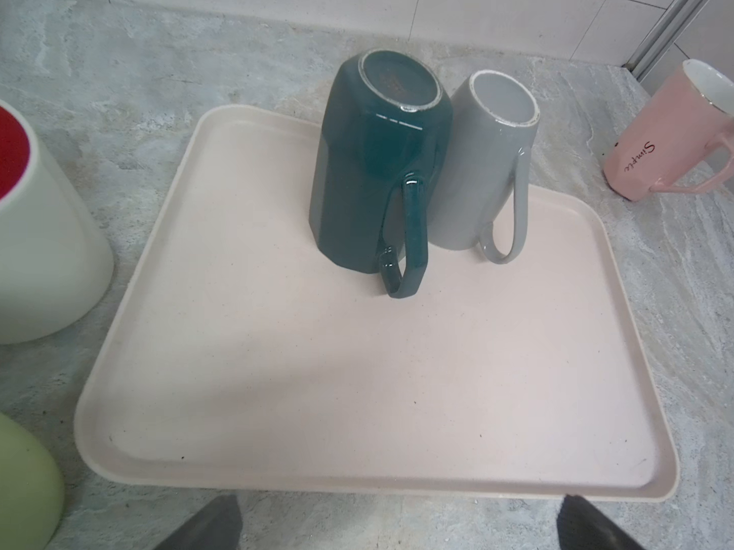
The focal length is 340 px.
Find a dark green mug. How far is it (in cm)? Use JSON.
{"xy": [386, 126], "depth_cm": 17.1}
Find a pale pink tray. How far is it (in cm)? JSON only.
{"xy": [271, 377], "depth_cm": 20.8}
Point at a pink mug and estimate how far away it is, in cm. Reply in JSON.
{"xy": [693, 118], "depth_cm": 32.3}
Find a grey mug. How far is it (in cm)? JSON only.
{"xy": [494, 107], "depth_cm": 21.8}
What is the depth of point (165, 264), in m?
0.218
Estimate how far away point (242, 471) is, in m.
0.183
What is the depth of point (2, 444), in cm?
11.9
